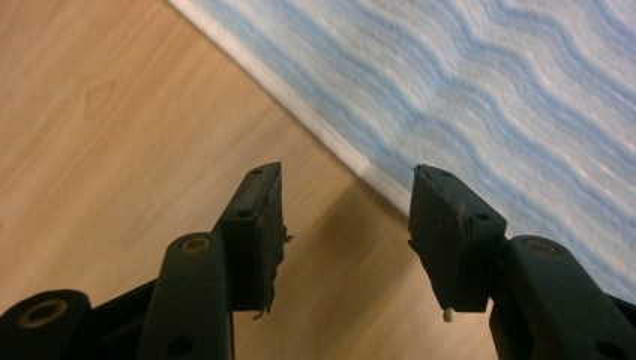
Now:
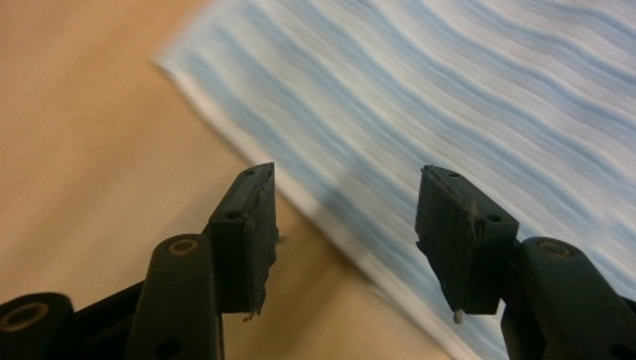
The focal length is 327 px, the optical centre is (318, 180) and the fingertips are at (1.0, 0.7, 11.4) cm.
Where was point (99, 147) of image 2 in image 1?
[104, 116]
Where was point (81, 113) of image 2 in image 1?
[87, 80]
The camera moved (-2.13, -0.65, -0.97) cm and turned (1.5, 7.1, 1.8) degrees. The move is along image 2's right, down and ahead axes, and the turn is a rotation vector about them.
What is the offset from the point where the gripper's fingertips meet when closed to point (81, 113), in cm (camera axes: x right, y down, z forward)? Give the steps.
Match in image 1: (87, 80)
Lens distortion: small
Without the rotation = (87, 80) rotated by (-1.5, -7.1, -1.8) degrees = (19, 88)
Disparity in x = 19 − 81 = -62 px
Pixels from centre = 19 − 318 = -299 px
Depth = (focal length × move right − pixels from centre × move ahead) ÷ disparity = (327 × (-2.13) − (-299) × (-0.97)) ÷ (-62) = (-696.51 − 290.03) ÷ (-62) = -986.54 ÷ (-62) = 15.9 cm
Right of the camera = (x − centre x) × depth ÷ focal length = (81 − 318) × 15.9 ÷ 327 = -11.5 cm
Down from the camera = (y − centre y) × depth ÷ focal length = (113 − 180) × 15.9 ÷ 327 = -3.3 cm
Offset = (right, down, depth) − fingertips = (-11.5, -3.3, 15.9) − (1.0, 0.7, 11.4) = (-12.5, -4.0, 4.5) cm
Between the fingers? no
